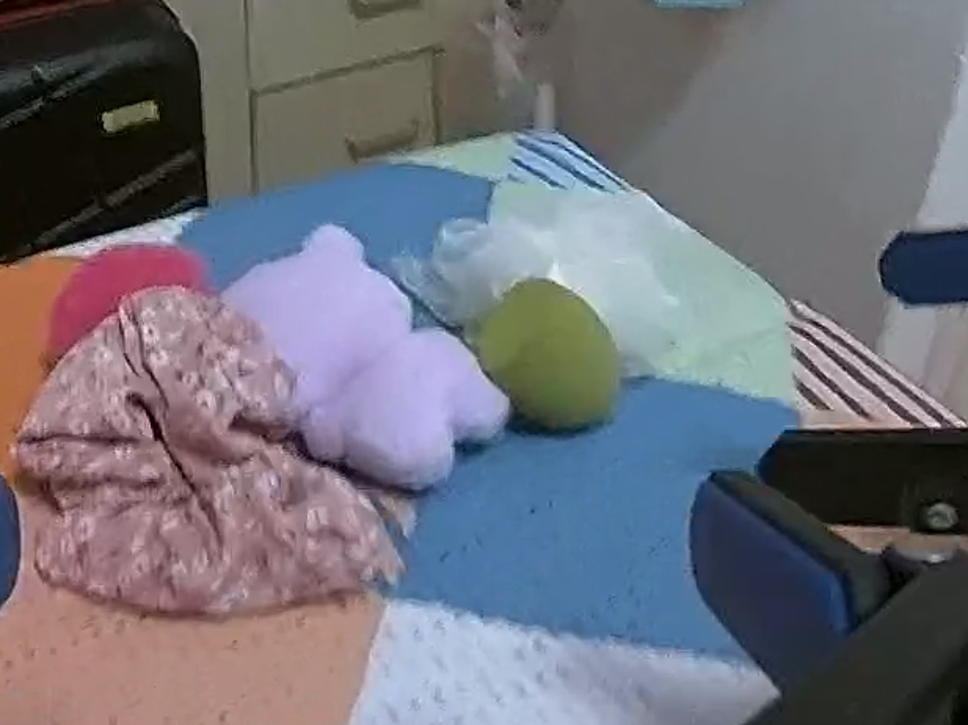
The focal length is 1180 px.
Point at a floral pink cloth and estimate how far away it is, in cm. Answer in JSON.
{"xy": [185, 484], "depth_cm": 31.8}
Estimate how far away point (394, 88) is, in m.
1.409
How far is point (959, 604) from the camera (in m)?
0.083
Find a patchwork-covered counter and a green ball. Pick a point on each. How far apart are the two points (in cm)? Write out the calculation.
Patchwork-covered counter: at (538, 656), depth ≈ 30.3 cm
Green ball: at (549, 353), depth ≈ 35.7 cm
Offset in the image plane ≈ 7.9 cm
Depth offset = 35.7 − 30.3 = 5.4 cm
Total distance = √(offset in the image plane² + depth offset²) = √(7.9² + 5.4²) = 9.6 cm
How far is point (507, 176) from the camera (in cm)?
52.1
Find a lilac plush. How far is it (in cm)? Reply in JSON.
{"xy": [374, 366], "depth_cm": 35.8}
